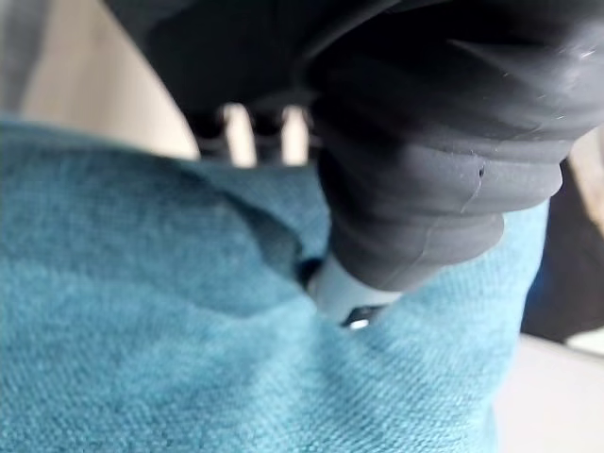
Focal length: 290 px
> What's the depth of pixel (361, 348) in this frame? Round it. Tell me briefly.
0.10 m, roughly.
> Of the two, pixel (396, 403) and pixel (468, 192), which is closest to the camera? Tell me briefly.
Pixel (468, 192) is nearer.
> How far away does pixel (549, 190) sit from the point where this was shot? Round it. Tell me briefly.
0.06 m.
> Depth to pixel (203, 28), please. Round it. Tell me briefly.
Roughly 0.08 m.
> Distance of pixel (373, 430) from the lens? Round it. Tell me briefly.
I'd estimate 0.09 m.
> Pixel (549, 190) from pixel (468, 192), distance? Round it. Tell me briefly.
Looks like 0.02 m.
